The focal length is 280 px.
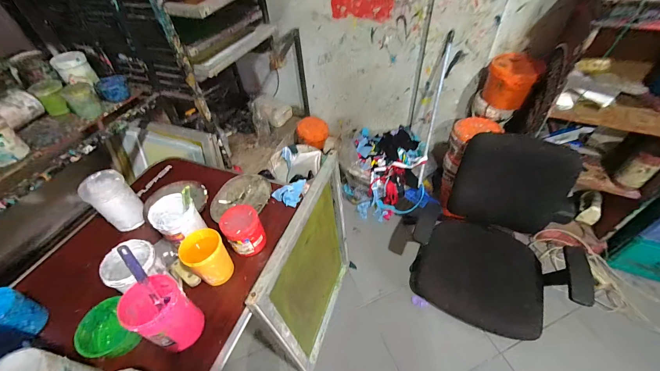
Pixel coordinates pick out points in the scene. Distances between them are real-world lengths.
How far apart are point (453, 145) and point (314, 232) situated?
92.7cm

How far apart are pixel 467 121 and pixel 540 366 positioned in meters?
1.187

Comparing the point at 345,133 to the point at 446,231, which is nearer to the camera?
the point at 446,231

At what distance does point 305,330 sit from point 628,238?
63.98 inches

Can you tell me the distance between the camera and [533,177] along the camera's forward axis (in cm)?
137.0

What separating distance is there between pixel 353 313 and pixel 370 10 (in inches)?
64.34

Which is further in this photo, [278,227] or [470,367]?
[470,367]

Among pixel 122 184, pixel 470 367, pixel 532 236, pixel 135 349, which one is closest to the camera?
pixel 135 349

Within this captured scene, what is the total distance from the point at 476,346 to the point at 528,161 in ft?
2.874

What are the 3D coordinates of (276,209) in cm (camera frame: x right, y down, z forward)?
(-16.5, 7.2, 86.1)

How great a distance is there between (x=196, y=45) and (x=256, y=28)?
513 mm

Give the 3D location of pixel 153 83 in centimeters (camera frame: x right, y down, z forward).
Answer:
(-79.9, -46.4, 127.4)

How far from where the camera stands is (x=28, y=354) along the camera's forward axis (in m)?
0.464

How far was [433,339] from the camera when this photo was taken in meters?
1.253

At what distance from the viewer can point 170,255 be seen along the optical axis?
75.3cm

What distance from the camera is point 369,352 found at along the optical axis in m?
1.225

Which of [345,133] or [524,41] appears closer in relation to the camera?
[524,41]

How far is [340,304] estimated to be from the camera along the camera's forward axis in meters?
1.333

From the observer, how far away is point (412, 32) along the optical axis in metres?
1.572

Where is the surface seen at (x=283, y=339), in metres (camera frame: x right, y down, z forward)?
(-0.132, 0.440, 0.801)

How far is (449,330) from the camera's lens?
124.6cm

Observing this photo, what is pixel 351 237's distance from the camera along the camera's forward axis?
5.229 feet

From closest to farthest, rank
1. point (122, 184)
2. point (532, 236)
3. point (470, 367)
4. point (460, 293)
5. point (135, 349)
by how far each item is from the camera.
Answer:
point (135, 349) → point (122, 184) → point (470, 367) → point (460, 293) → point (532, 236)
